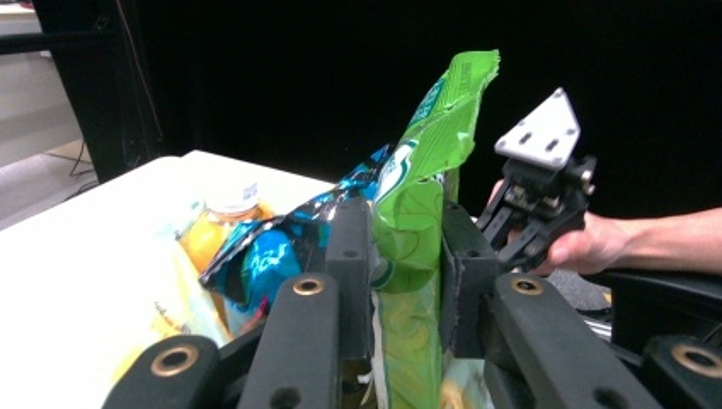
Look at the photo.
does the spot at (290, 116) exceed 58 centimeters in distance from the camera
Yes
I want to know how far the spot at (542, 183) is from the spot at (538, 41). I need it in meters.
Just about 0.845 meters.
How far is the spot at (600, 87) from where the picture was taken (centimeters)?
The spot at (600, 87) sits about 95.4 centimeters away.
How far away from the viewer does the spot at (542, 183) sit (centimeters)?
The spot at (542, 183) sits about 28.7 centimeters away.
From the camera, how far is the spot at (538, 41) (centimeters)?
Looks like 95.5 centimeters.
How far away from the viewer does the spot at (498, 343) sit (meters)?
Roughly 0.073 meters.
